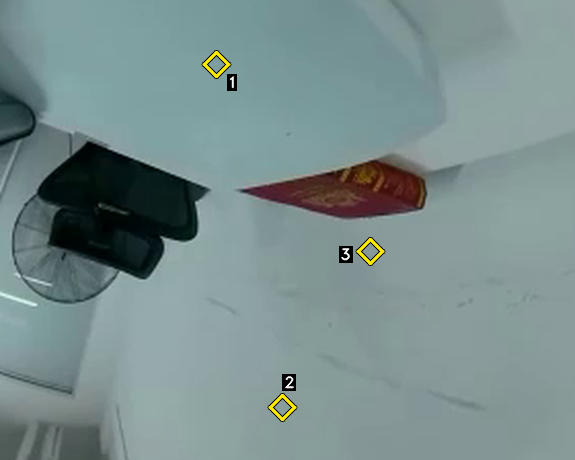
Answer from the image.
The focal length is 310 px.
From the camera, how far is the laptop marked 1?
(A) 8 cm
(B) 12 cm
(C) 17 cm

B

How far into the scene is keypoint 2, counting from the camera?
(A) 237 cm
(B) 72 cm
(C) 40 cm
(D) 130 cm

B

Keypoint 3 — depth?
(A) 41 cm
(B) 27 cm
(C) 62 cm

C

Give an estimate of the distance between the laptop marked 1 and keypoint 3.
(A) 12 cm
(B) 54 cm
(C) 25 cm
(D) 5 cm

B

